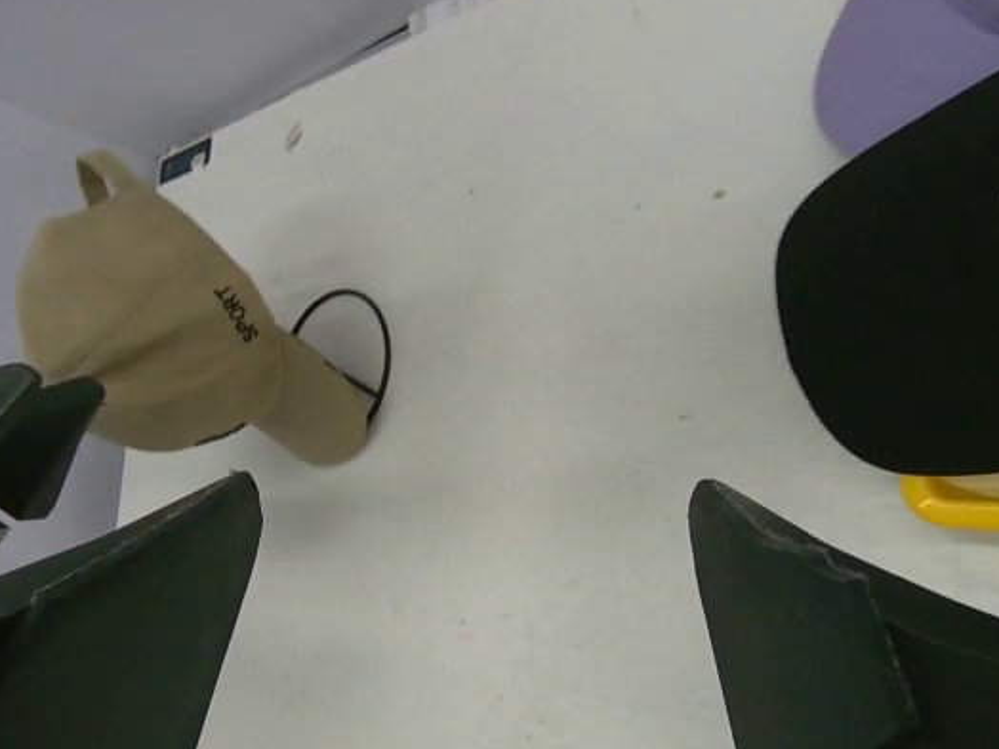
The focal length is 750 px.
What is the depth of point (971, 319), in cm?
28.1
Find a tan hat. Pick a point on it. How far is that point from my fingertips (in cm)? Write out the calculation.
Where the fingertips would meet: at (472, 494), depth ~ 14.9 cm
Tan hat: at (132, 300), depth ~ 46.1 cm
Forward = object depth - fingertip depth = 46.1 - 14.9 = 31.2 cm
Right of the fingertips ~ -22.4 cm
Down from the fingertips ~ -8.6 cm
Straight-line distance = sqrt(forward**2 + right**2 + down**2) = sqrt(31.2**2 + (-22.4)**2 + (-8.6)**2) = 39.4 cm
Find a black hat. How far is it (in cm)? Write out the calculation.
Pixel: (946, 275)
Opposite edges: (944, 105), (944, 475)
Size in pixels = 475 - 105 = 370 px
Physical size ~ 15.4 cm
Distance from the camera = focal length * physical size / size in pixels = 750 * 15.4 / 370 = 31.2 cm
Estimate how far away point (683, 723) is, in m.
0.431
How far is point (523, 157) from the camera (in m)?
0.567
